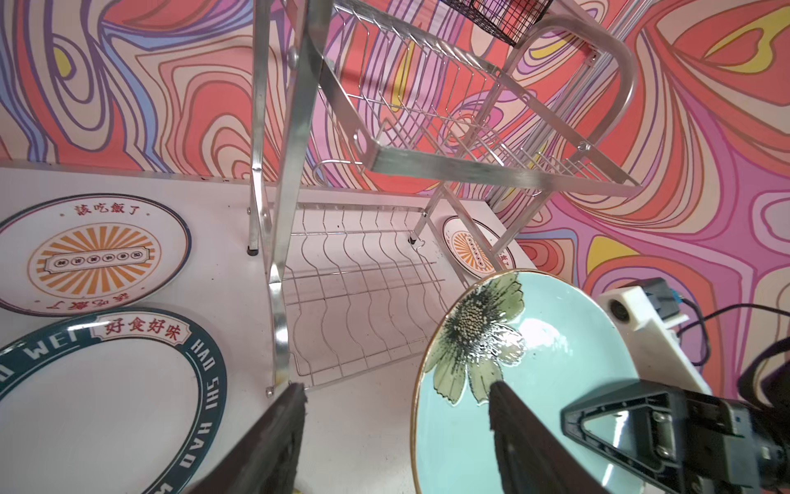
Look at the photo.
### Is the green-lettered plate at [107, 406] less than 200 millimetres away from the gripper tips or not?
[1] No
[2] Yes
1

